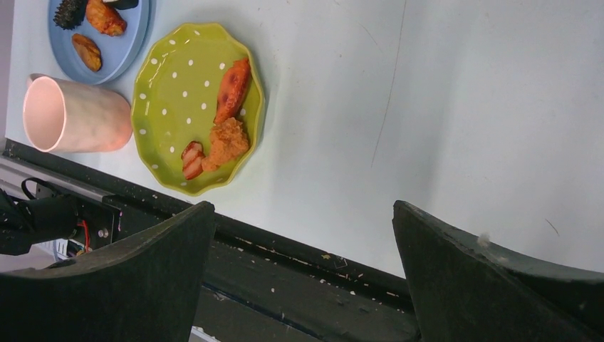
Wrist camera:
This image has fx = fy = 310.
<question>Does the lime plate at <189, 60> lie on the left-hand or right-hand side of the gripper?</question>
<answer>left</answer>
<question>What is the lateral distance, with direction, from the gripper tips to the orange wing at <233, 85>? A rough figure will do.</question>
<answer>left 72 millimeters</answer>
<question>Is the gripper going to be short of the blue plate at <118, 48> even after moving 600 millimeters in the direction it points?</question>
<answer>no</answer>
<question>Whether the blue plate at <118, 48> is to the gripper's right.</question>
<answer>no</answer>
<question>Could you work out how far sideways the hand needs to shift to line up with the pink cup? A rough figure will do.</question>
<answer>left 262 millimeters</answer>
<question>Checking: how far is the lime plate at <189, 60> from my camera right now? A rough figure will do.</question>
<answer>364 millimeters</answer>
